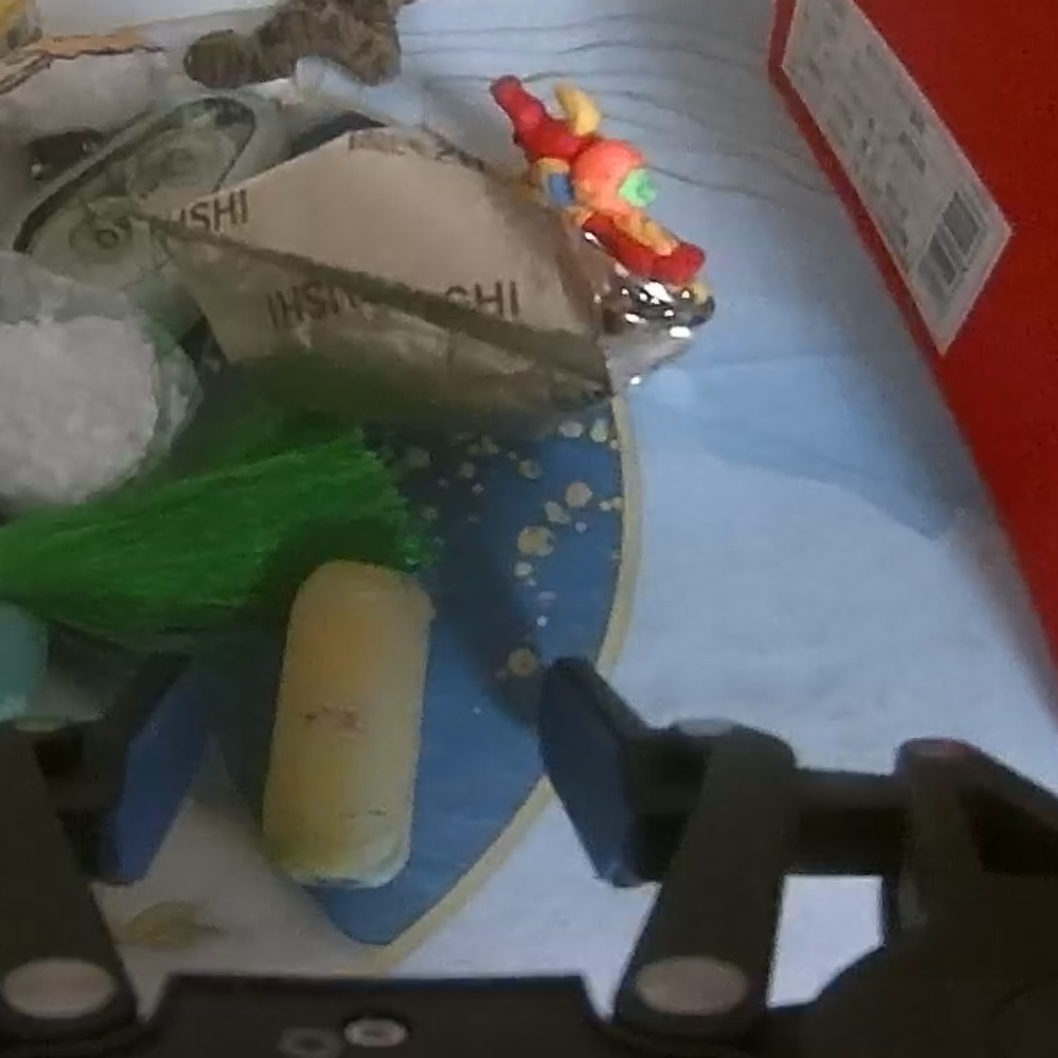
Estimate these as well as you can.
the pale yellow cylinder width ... 22 mm
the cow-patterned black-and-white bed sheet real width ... Cow-patterned black-and-white bed sheet not found
